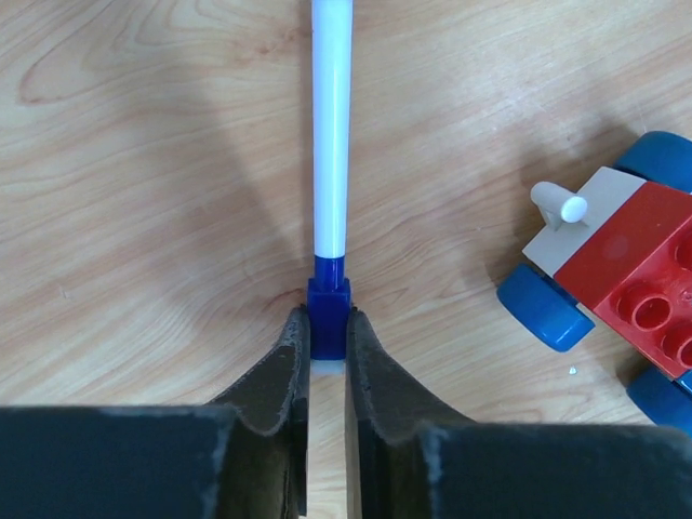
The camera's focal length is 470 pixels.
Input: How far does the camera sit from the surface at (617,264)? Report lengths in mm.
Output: The camera sees the surface at (617,264) at a depth of 106mm.
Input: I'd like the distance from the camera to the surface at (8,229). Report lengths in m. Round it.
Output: The range from the camera to the surface at (8,229) is 0.14m.
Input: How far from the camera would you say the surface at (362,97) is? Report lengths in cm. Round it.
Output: The range from the camera to the surface at (362,97) is 13cm.
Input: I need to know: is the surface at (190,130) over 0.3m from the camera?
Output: Nope.
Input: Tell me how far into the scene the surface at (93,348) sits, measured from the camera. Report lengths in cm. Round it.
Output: The distance between the lens and the surface at (93,348) is 15cm.
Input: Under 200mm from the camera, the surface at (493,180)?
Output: Yep.
